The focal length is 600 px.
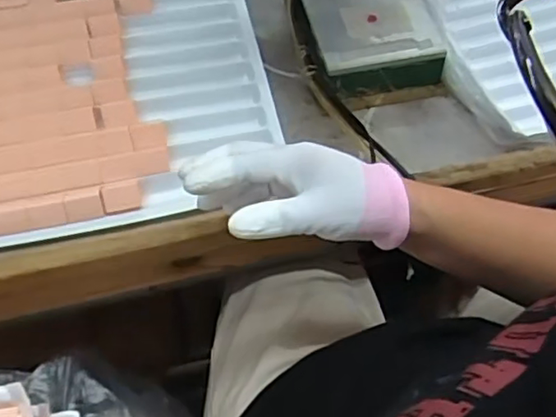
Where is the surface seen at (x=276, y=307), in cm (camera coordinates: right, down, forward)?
(-0.1, 9.4, 57.5)

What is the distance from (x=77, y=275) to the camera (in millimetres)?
503

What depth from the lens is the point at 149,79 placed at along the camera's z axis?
593 millimetres

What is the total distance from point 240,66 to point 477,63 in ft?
0.803

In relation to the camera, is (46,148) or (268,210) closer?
(268,210)

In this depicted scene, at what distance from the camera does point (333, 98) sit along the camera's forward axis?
22.73 inches

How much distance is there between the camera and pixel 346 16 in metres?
0.590

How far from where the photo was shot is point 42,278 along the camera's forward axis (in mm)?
494

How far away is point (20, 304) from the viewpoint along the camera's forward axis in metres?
0.522

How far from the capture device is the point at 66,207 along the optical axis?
0.508 meters

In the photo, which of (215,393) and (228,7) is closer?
(215,393)

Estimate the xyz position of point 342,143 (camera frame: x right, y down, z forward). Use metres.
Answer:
(0.061, -0.063, 0.569)

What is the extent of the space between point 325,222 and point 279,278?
0.767 feet

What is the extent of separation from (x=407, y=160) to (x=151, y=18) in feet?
1.016

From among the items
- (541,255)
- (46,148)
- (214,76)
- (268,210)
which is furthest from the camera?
(214,76)

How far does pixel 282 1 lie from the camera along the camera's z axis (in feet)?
2.134

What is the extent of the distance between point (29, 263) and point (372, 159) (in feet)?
0.987

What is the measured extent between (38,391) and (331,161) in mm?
420

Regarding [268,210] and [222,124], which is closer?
[268,210]

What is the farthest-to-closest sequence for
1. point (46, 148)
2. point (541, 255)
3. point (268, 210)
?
point (46, 148) → point (541, 255) → point (268, 210)

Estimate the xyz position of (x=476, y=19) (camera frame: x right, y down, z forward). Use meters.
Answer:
(0.217, -0.207, 0.639)

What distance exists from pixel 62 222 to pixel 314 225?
246 mm

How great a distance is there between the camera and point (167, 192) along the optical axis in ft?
1.753
